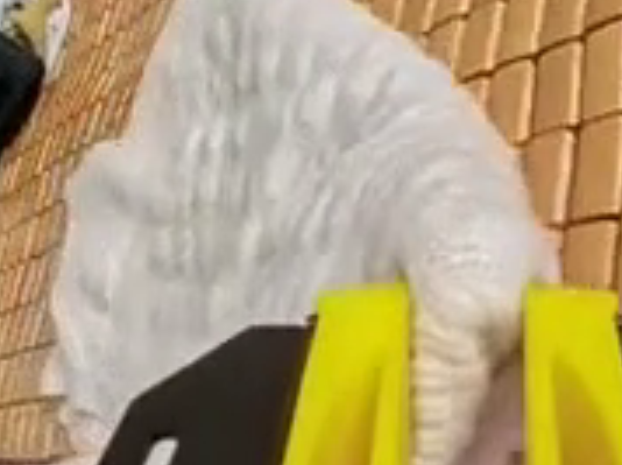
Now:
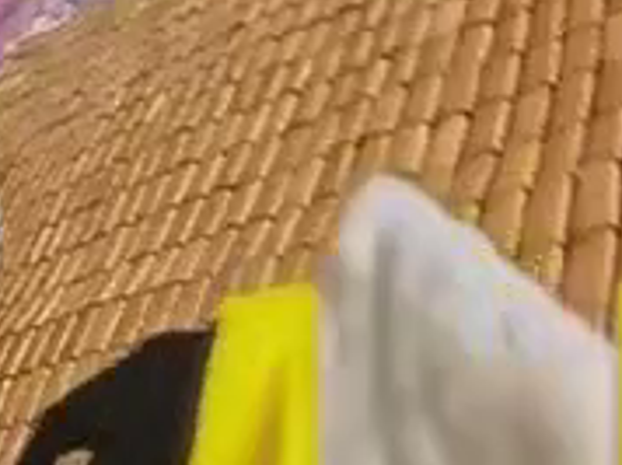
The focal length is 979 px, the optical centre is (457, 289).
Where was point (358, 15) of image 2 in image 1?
out of view
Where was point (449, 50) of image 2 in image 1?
out of view
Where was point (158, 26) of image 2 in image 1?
out of view
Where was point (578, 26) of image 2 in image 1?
out of view
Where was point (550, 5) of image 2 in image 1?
out of view
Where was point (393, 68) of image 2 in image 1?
out of view
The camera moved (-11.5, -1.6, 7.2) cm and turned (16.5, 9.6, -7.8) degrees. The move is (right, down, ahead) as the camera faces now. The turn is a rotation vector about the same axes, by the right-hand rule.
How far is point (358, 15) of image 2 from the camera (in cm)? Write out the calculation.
Same point in image 1: out of view, so can't triangulate
Estimated depth ≈ 75.8 cm
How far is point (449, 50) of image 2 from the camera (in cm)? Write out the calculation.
Same point in image 1: out of view, so can't triangulate
Estimated depth ≈ 64.5 cm
